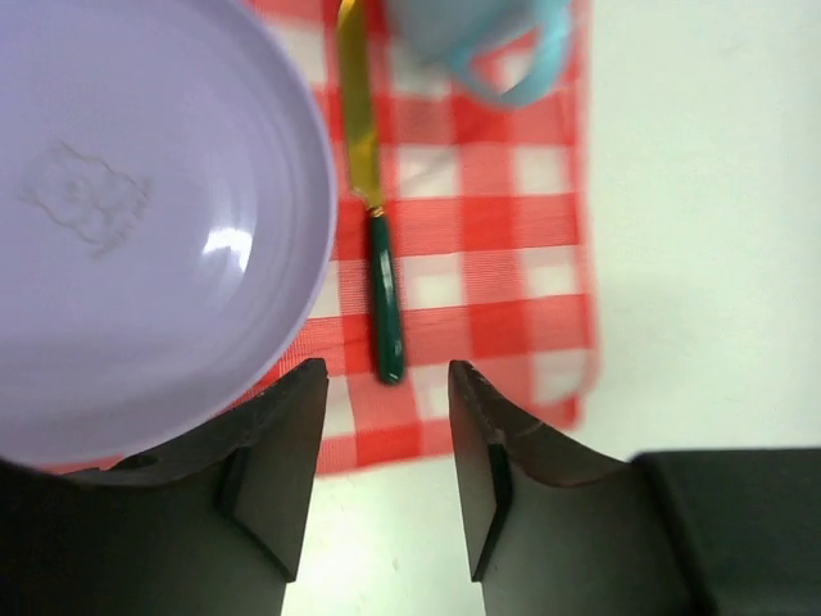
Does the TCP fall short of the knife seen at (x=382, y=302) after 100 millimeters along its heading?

no

